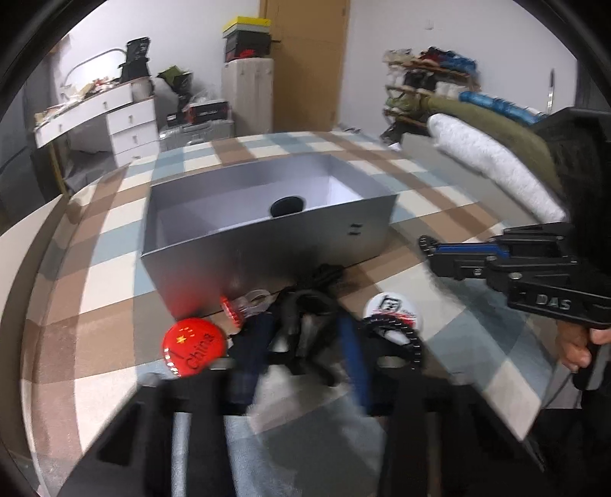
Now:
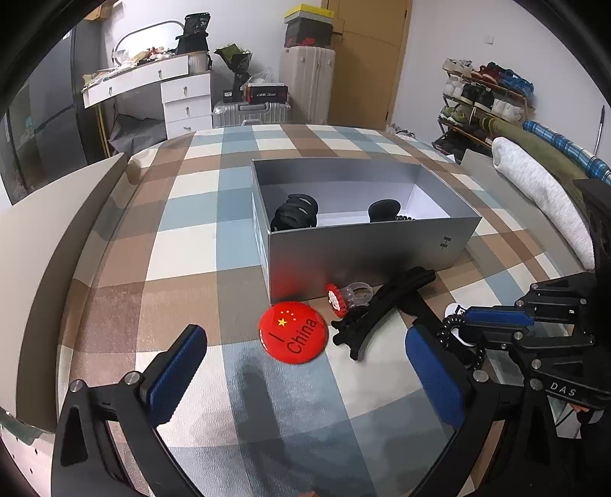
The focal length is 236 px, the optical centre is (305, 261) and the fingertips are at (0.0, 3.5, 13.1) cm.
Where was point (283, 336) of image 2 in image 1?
[182, 353]
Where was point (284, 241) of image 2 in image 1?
[158, 260]
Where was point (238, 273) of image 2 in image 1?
[150, 297]
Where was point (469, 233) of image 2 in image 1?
[386, 214]
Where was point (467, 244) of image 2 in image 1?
[398, 228]
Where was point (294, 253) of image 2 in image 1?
[175, 269]
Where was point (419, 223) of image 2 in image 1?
[313, 213]
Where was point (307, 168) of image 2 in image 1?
[212, 180]
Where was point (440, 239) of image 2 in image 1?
[347, 227]
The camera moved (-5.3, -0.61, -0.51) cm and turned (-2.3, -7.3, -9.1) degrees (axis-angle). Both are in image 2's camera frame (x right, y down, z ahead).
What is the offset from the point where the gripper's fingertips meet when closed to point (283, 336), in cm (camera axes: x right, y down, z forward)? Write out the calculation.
Match in image 1: (182, 353)
Lens distortion: too large to triangulate
Estimated depth ≈ 13.9 cm
Right of the camera ≈ -1.4 cm
Down from the camera ≈ 4.6 cm
From the fingertips = (right, down, depth) − fingertips = (-1.4, 4.6, 13.9) − (0.0, 3.5, 13.1) = (-1.4, 1.1, 0.8) cm
Between the fingers? maybe
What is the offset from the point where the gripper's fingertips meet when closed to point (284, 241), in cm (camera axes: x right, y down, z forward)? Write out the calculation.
Match in image 1: (158, 260)
Lens distortion: too large to triangulate
Estimated depth ≈ 12.0 cm
Right of the camera = (x − centre x) × depth / focal length = (284 − 305) × 12.0 / 236 = -1.1 cm
Down from the camera = (y − centre y) × depth / focal length = (241 − 261) × 12.0 / 236 = -1.0 cm
From the fingertips = (right, down, depth) − fingertips = (-1.1, -1.0, 12.0) − (0.0, 3.5, 13.1) = (-1.1, -4.5, -1.1) cm
Between the fingers? no
